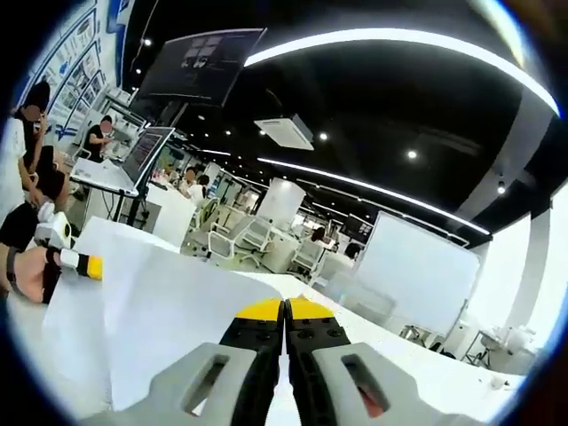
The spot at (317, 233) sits 381.2 cm from the camera.
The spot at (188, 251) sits 250.7 cm from the camera.
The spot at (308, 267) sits 364.6 cm from the camera.
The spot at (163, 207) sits 164.7 cm from the camera.
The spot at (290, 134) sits 318.6 cm from the camera.
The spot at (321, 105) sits 252.2 cm from the camera.
